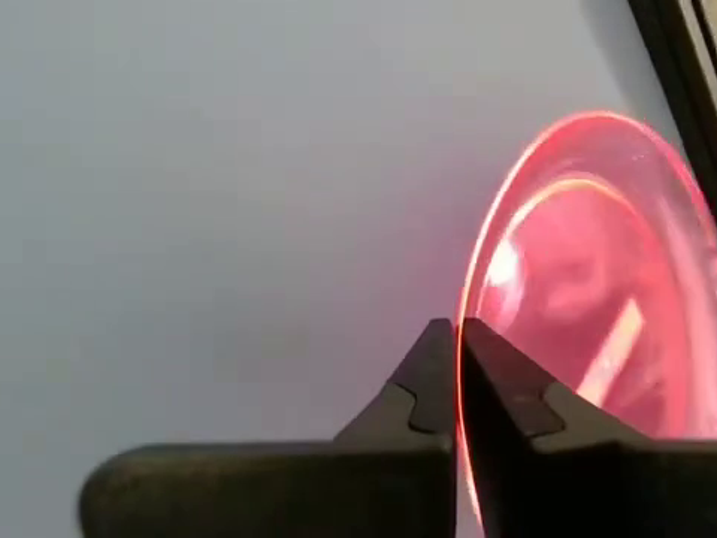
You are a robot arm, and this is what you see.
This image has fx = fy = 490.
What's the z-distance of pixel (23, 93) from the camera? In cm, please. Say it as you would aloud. twelve centimetres
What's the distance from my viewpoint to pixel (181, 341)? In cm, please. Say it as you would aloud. thirteen centimetres
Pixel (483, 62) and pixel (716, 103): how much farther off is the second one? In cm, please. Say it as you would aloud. three centimetres
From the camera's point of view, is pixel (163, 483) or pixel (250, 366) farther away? pixel (250, 366)
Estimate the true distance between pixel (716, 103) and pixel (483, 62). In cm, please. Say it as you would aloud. eleven centimetres
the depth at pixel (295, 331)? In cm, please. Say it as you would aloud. fourteen centimetres
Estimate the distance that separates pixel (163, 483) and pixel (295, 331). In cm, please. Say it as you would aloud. ten centimetres
